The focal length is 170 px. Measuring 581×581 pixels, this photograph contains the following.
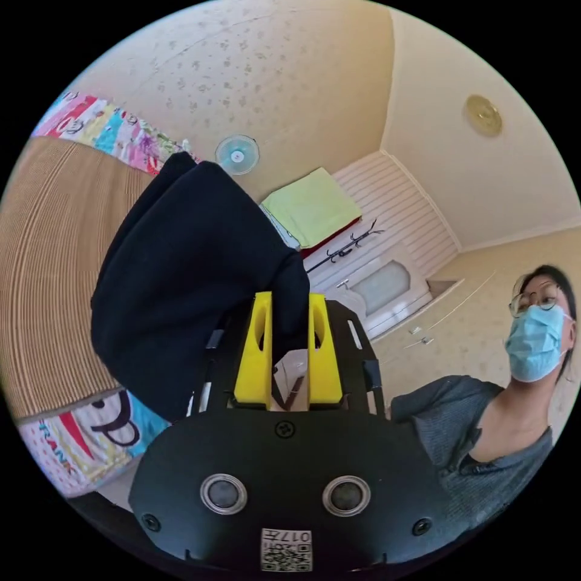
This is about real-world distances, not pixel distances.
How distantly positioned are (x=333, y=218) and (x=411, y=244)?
1316 mm

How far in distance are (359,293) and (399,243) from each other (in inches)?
40.56

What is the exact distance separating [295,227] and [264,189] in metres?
0.736

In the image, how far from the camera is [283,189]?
224.9 centimetres

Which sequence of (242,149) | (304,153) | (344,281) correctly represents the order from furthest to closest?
(344,281)
(304,153)
(242,149)

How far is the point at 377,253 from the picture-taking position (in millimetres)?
2359

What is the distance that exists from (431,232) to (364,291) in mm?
1566

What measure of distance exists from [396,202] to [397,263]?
1.013m

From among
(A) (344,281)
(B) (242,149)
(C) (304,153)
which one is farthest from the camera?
(A) (344,281)

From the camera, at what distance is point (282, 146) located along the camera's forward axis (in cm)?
156.5

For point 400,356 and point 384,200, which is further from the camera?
point 384,200

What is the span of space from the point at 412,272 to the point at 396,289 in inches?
15.29

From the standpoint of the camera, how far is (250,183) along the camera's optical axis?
74.91 inches

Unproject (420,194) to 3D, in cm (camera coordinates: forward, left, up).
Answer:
(212.5, -219.5, 175.5)

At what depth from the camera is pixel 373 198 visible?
2.269m

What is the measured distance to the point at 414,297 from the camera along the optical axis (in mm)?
2284

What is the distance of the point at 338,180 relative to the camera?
92.24 inches

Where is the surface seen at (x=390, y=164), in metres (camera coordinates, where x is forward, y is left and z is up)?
(2.183, -1.725, 2.331)

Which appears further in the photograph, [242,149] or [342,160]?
[342,160]

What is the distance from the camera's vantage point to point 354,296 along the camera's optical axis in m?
2.569

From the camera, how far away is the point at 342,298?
2563 mm

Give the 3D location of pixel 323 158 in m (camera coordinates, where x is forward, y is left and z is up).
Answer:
(2.035, -0.463, 2.069)

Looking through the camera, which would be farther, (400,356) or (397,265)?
(397,265)
